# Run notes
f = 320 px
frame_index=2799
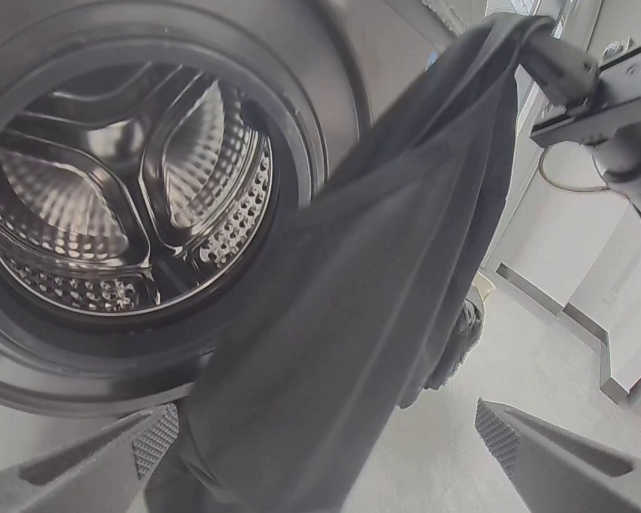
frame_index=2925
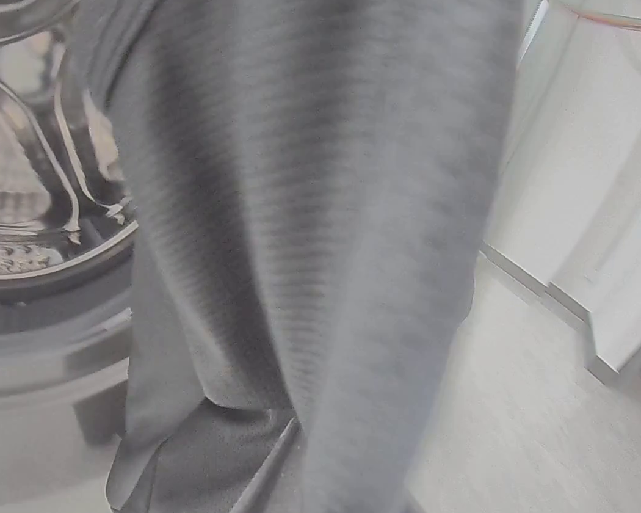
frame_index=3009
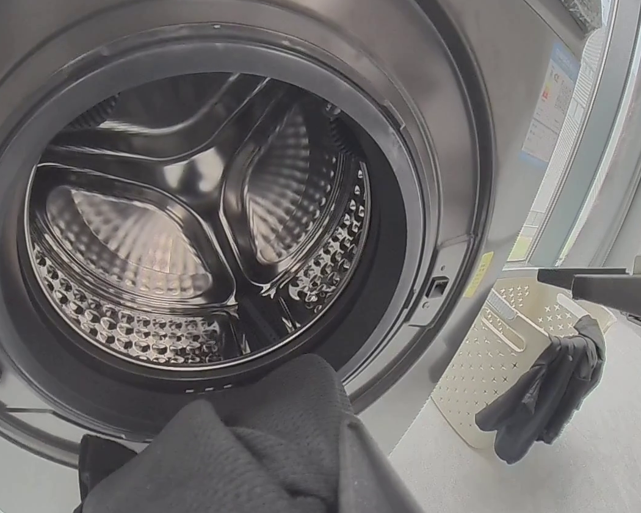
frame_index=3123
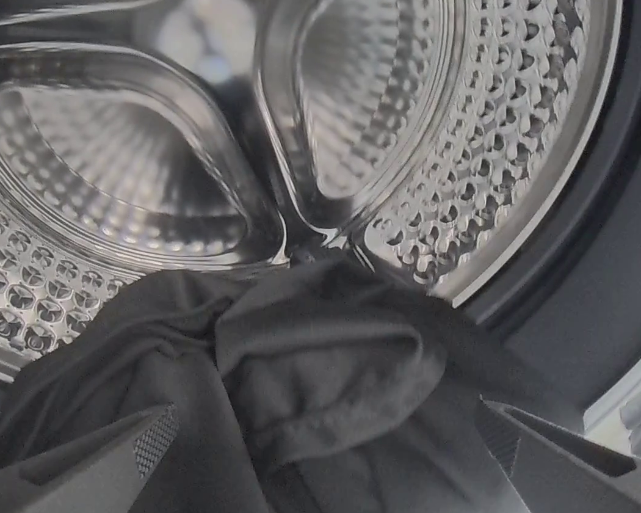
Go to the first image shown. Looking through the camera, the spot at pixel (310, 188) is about 32 cm away.
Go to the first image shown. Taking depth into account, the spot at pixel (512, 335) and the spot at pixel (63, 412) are 176 cm apart.
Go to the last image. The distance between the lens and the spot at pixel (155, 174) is 28 cm.
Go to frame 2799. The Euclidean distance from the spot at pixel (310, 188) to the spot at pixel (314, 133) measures 6 cm.
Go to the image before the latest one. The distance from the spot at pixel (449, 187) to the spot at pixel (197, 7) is 21 cm.
